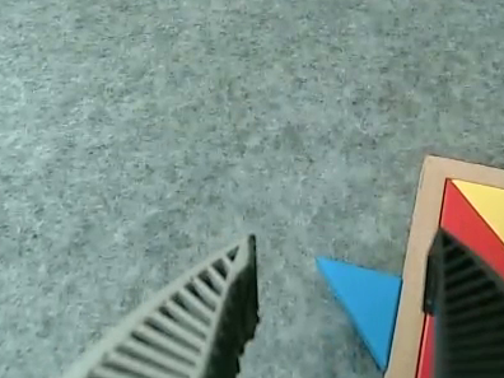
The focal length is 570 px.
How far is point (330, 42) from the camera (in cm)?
29.3
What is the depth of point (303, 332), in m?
0.215
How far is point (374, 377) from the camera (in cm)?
20.7
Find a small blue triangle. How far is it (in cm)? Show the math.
Location: (365, 293)
Edges: (349, 314), (400, 283)
Size in pixels = √((400 − 349)² + (314 − 283)²) = 60 px
Real size ≈ 2.3 cm
Distance = focal length × real size ÷ size in pixels = 570 × 2.3 ÷ 60 = 21.9 cm
